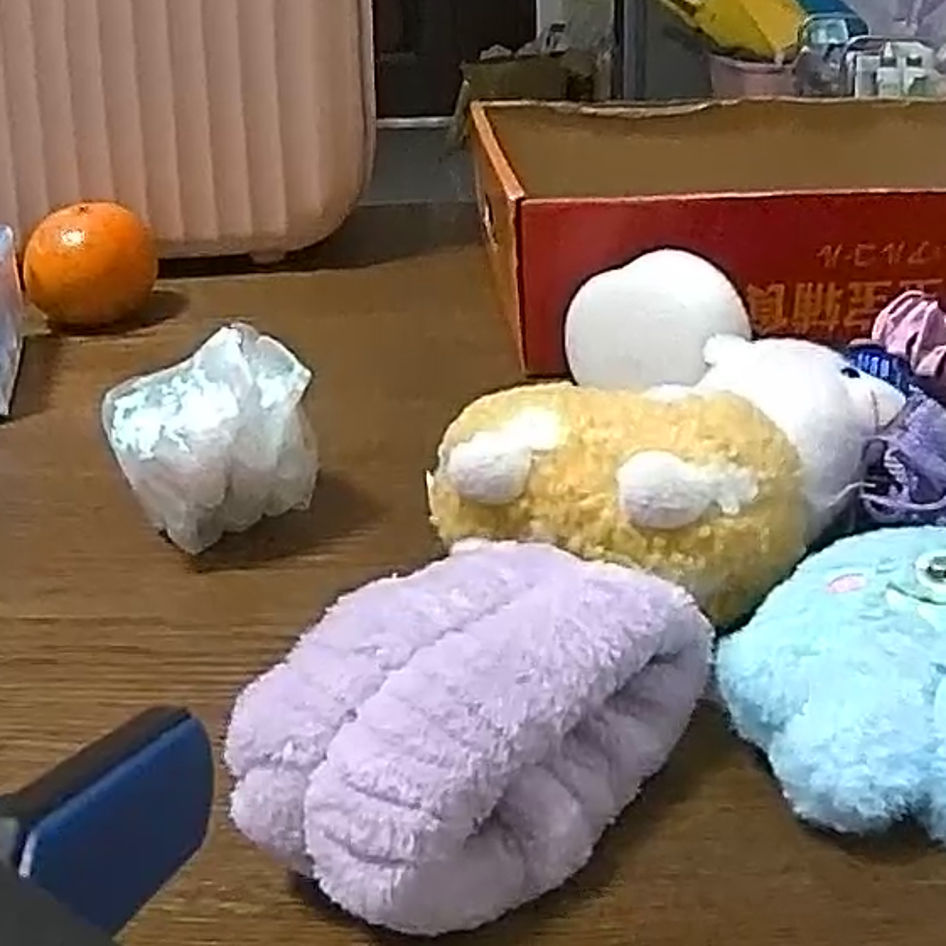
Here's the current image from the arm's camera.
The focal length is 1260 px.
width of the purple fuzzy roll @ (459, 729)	7.1 centimetres.
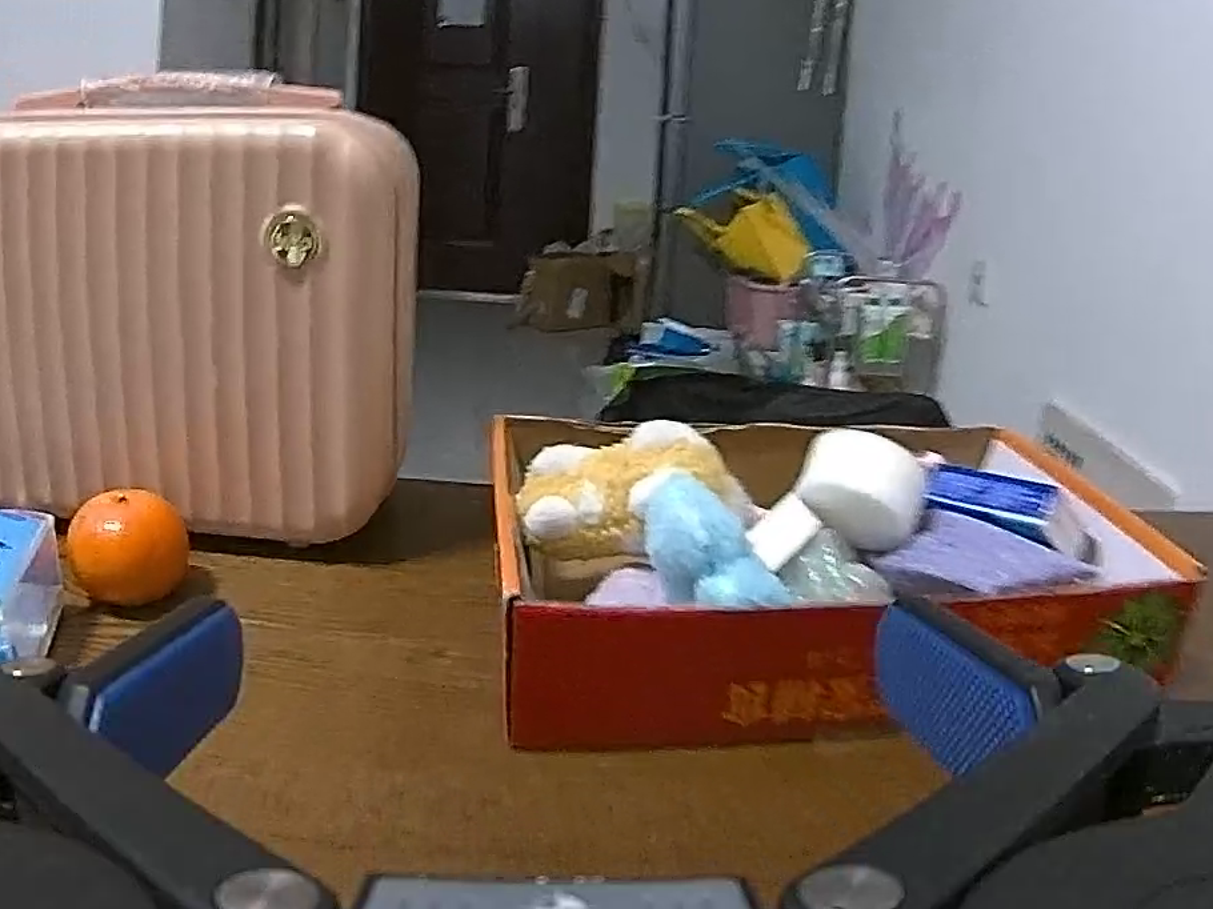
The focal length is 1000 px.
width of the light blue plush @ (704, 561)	3.7 centimetres.
